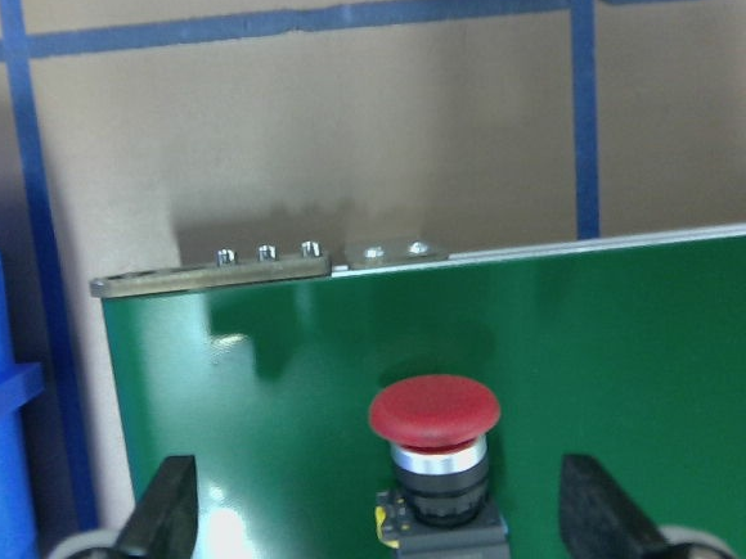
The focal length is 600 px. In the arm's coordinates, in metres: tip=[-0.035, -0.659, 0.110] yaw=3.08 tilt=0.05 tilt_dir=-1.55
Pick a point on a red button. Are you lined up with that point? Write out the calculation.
Red button: at (427, 411)
Going straight down, the gripper lands at: (376, 417)
Offset right in the image ≈ 0.016 m
Offset up in the image ≈ 0.003 m
Image right, in the arm's axes = (cos(yaw), sin(yaw)) = (cos(3.08), sin(3.08)) = (-0.998, 0.062)
Image up, in the arm's axes = (-sin(yaw), cos(yaw)) = (-0.062, -0.998)
Move = offset right * image right + offset up * image up = 0.016 * (-0.998, 0.062) + 0.003 * (-0.062, -0.998) = (-0.016, -0.002) m
Target = tip + move = (-0.035, -0.659) + (-0.016, -0.002) = (-0.051, -0.661) m
Length of the move = sqrt((-0.016)^2 + (-0.002)^2) = 0.016 m
Lined up (within 0.02 m)? 0.016 < 0.02, so yes
